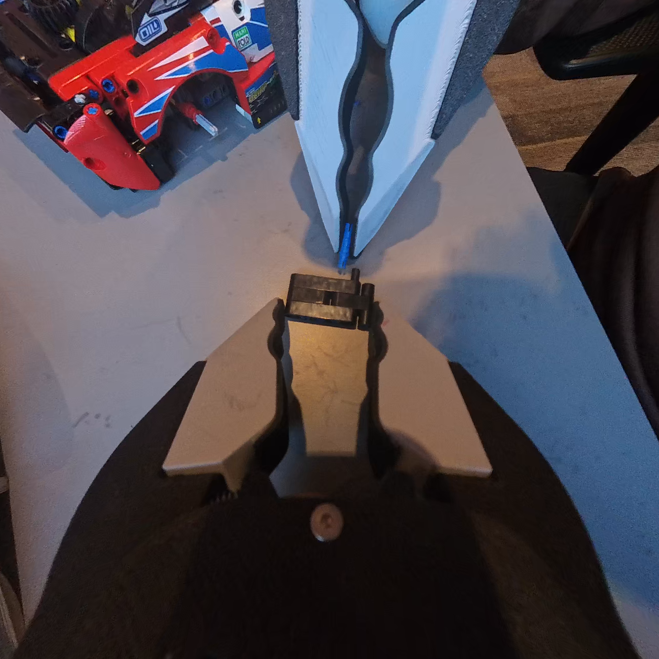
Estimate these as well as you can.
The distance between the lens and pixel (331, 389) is 14.5 cm.
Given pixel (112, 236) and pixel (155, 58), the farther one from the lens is pixel (112, 236).
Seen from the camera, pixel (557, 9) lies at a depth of 17.4 cm.
